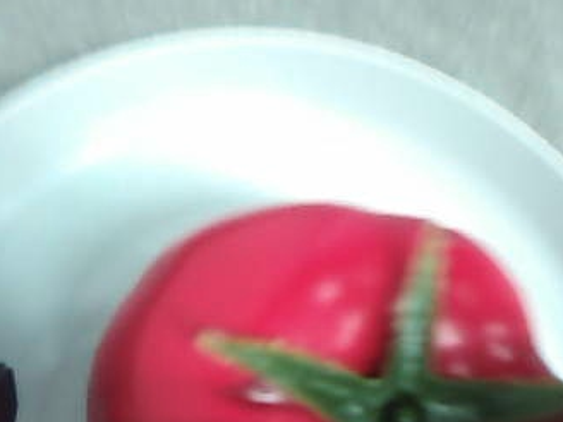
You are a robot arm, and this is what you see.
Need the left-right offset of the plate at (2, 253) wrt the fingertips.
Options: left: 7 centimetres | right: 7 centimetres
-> left: 7 centimetres
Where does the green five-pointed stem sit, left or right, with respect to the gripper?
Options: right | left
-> right
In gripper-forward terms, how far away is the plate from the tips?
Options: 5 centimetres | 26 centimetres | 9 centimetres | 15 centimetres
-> 5 centimetres
